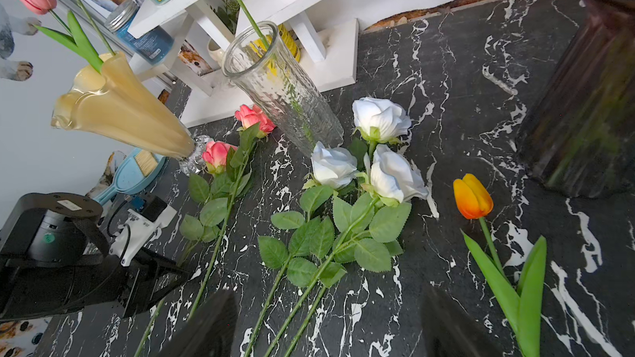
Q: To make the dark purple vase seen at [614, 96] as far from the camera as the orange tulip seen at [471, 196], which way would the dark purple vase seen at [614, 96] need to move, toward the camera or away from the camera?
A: Away from the camera
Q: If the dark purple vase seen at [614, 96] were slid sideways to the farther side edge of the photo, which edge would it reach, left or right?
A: Left
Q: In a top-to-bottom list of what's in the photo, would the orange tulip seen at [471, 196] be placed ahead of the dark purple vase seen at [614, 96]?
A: No
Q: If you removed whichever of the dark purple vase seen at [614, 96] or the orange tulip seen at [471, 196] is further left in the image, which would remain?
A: The dark purple vase
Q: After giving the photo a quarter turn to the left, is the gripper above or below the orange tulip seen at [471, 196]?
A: Below
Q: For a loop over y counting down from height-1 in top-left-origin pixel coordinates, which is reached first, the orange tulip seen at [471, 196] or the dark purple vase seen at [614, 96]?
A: The orange tulip
